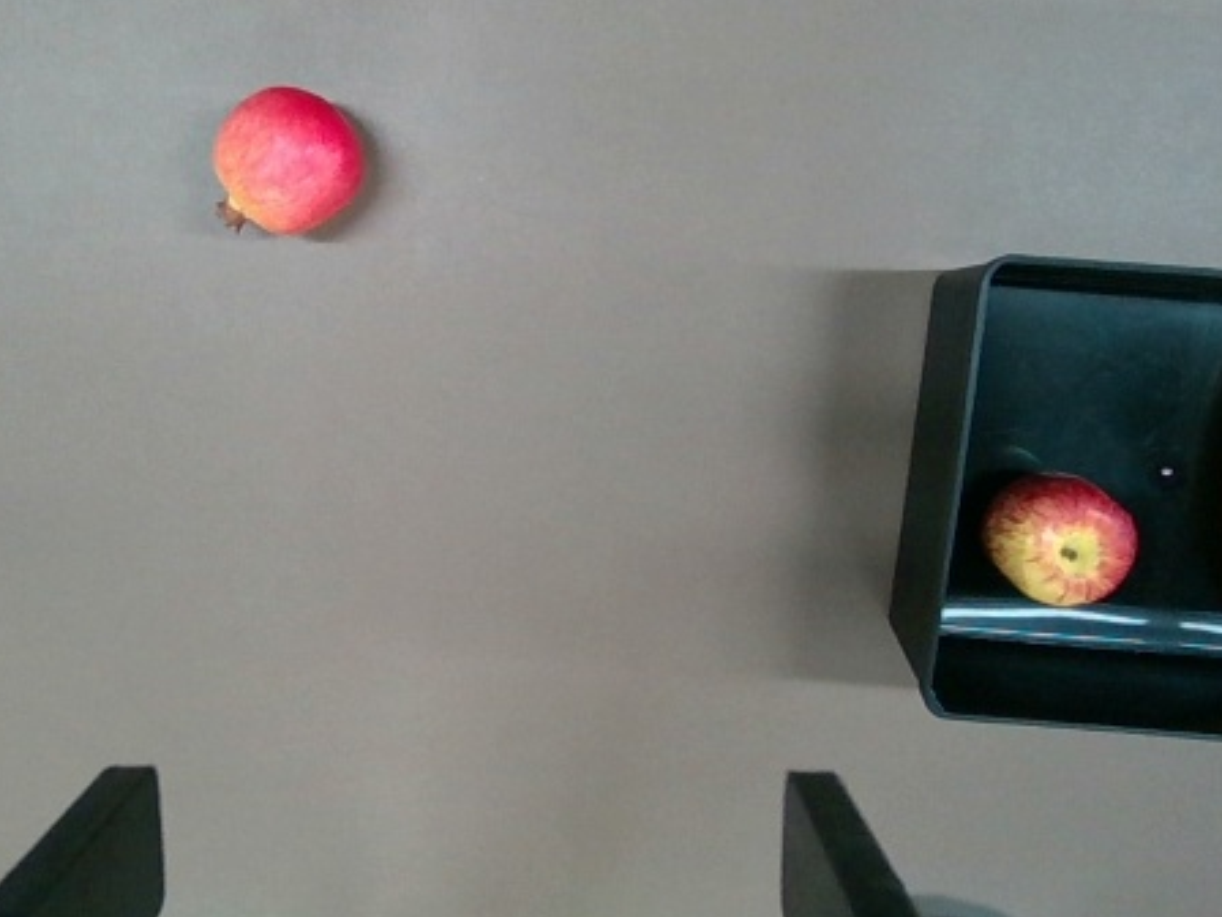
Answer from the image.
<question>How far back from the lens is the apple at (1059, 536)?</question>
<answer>57.2 centimetres.</answer>
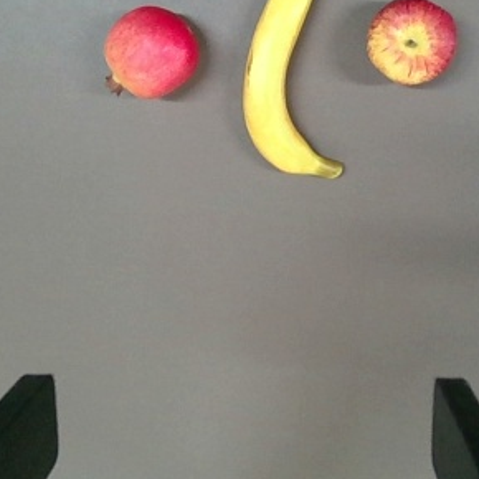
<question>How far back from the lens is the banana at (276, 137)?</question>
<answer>57.0 centimetres.</answer>
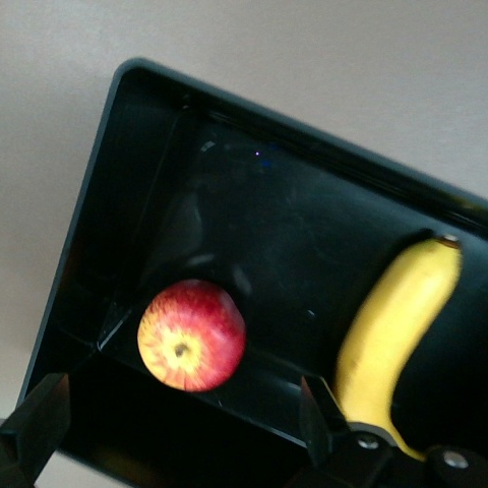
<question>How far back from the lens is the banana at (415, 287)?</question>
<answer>24.8 centimetres.</answer>
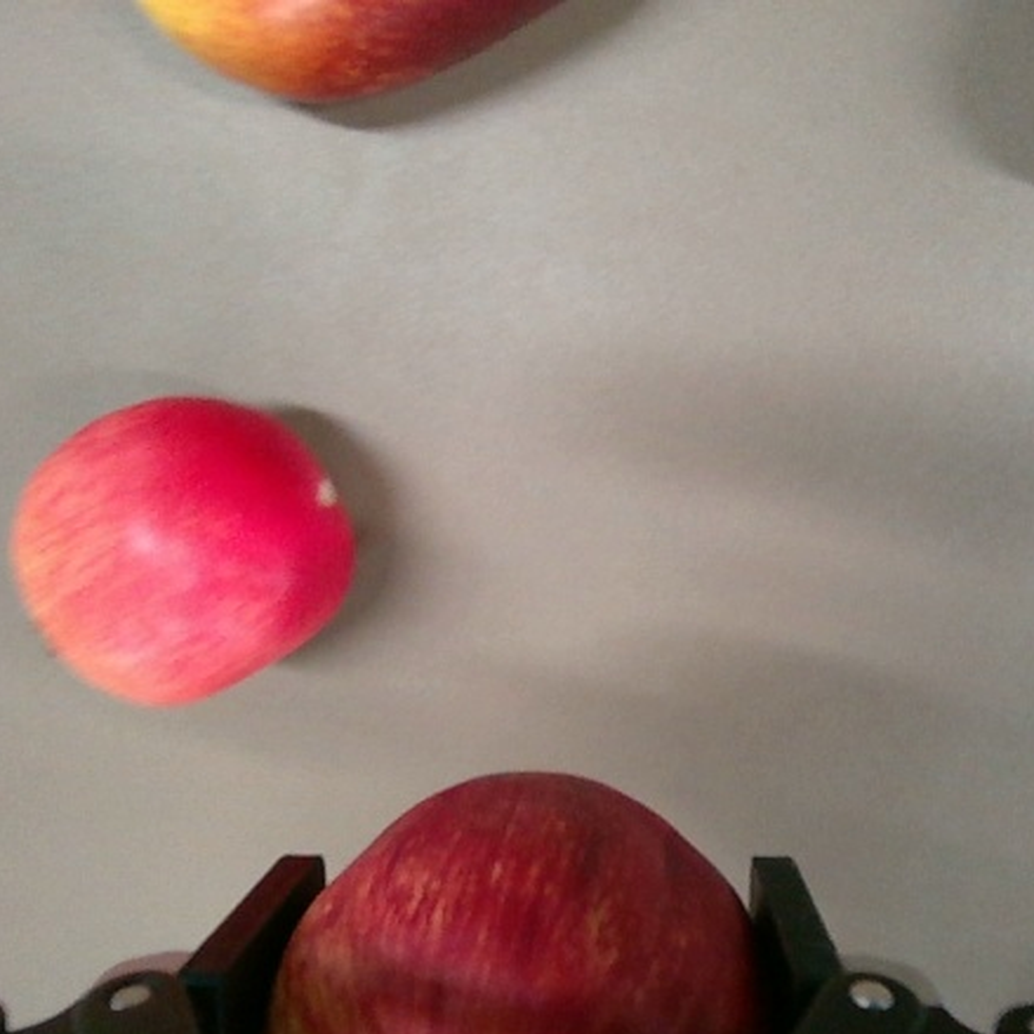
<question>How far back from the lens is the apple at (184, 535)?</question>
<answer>20.5 centimetres.</answer>
